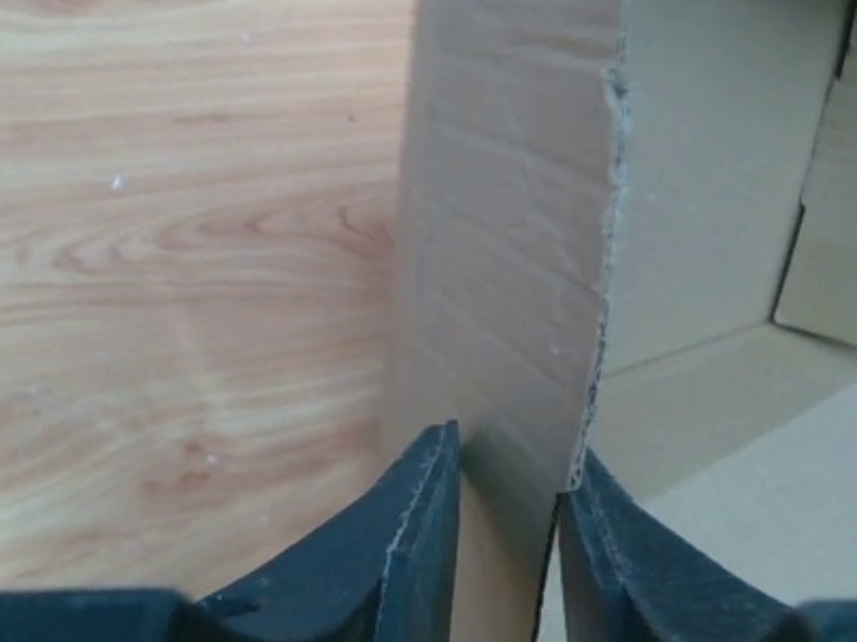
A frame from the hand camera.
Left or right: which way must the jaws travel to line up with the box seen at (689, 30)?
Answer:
right
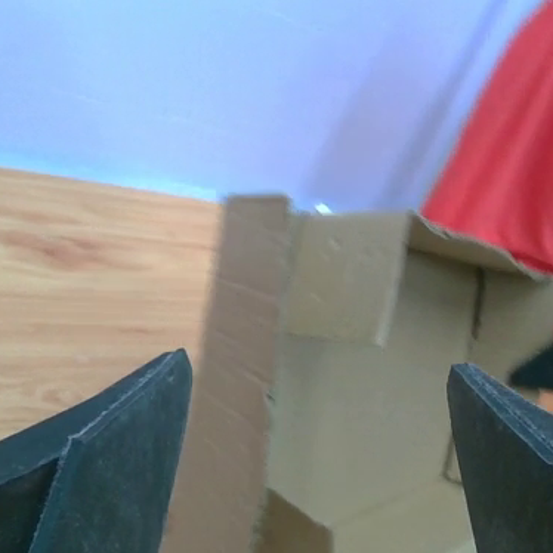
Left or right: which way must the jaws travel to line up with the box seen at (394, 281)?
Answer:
right
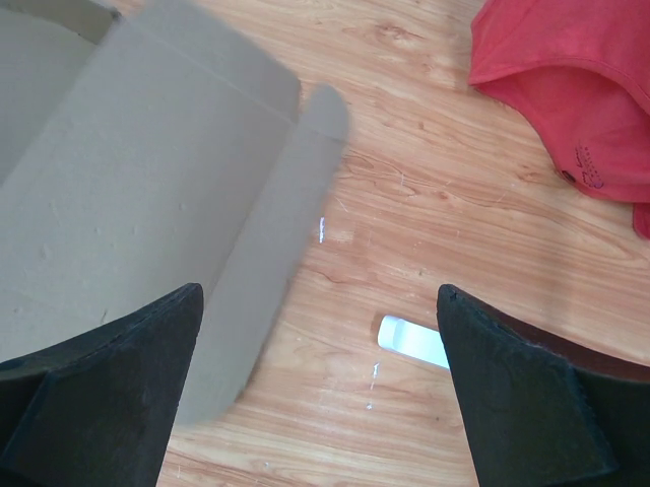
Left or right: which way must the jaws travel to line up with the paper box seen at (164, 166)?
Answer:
left
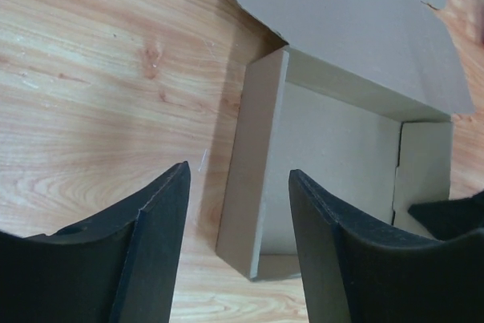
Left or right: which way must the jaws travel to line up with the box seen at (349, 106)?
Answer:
right
